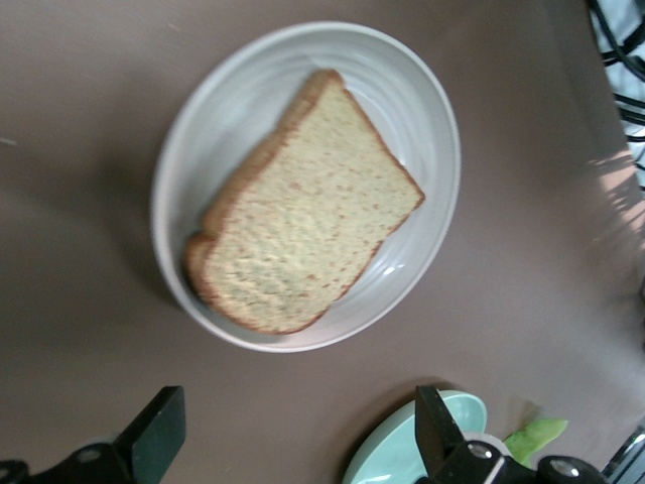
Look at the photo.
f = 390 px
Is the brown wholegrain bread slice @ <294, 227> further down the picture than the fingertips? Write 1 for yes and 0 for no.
0.
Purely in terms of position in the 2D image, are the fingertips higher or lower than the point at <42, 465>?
Higher.
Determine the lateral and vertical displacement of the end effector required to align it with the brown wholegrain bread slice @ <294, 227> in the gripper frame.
0.3 inches left, 2.6 inches up.
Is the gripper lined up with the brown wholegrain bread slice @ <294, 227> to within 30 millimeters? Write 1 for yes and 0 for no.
0
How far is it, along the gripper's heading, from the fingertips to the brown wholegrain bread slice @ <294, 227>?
Roughly 3.1 inches.
